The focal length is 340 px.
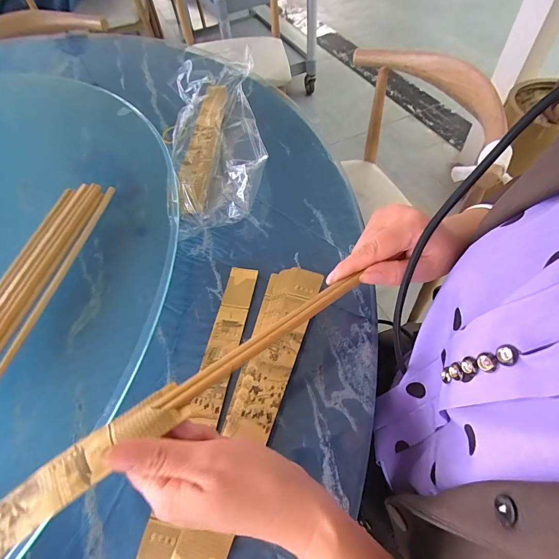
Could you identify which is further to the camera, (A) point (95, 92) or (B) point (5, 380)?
(A) point (95, 92)

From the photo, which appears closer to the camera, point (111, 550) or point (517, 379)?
point (517, 379)

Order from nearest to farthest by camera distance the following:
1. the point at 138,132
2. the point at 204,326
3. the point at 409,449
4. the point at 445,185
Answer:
the point at 409,449 → the point at 204,326 → the point at 138,132 → the point at 445,185

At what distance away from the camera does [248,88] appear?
0.60 metres

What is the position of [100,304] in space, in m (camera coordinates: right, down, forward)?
(-0.199, 0.028, 0.376)

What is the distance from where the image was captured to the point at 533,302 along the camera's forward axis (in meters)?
0.19

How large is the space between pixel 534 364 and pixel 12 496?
0.31m

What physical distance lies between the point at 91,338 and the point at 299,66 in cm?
199.6

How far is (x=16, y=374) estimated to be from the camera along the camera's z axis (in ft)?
1.06

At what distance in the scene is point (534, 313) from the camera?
0.19m

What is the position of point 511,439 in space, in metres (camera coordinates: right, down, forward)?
(0.119, 0.082, 0.175)

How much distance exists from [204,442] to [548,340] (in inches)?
7.93

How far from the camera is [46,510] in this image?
19.3 centimetres

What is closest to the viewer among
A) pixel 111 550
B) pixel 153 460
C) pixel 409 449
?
pixel 153 460

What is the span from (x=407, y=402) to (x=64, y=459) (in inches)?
10.67

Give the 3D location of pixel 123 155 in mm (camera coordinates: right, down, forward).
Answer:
(-234, -185, 509)

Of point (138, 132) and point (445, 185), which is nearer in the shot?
point (138, 132)

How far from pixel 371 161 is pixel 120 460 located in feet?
3.15

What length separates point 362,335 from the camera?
336mm

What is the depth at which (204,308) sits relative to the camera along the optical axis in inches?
14.50

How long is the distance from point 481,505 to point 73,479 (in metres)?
0.23

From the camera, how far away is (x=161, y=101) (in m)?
0.60

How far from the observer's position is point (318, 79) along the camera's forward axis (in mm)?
2009
